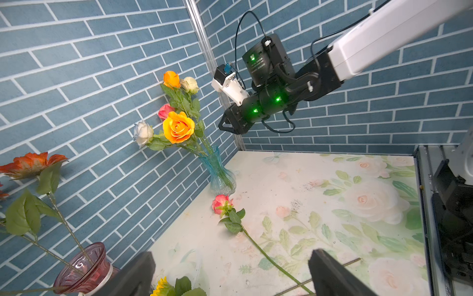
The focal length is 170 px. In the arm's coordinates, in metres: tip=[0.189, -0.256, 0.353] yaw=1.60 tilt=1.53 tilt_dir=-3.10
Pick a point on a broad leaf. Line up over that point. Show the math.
Broad leaf: at (183, 287)
Where the gripper would land: below the image
Error right in the image ≈ -0.243 m
Error up in the image ≈ 0.159 m
Image right, in the arm's axes = (cos(yaw), sin(yaw)) = (cos(1.60), sin(1.60)) = (-0.029, 1.000)
Image up, in the arm's axes = (-sin(yaw), cos(yaw)) = (-1.000, -0.029)
Move = error right · image right + error up · image up = -0.243 · (-0.029, 1.000) + 0.159 · (-1.000, -0.029) = (-0.152, -0.248) m
New position = tip + move = (0.189, -0.256) + (-0.152, -0.248) = (0.037, -0.504) m
Length of the move = √((-0.152)² + (-0.248)²) = 0.291 m
Lined up to begin with (within 0.02 m)? 0.291 ≥ 0.02, so no
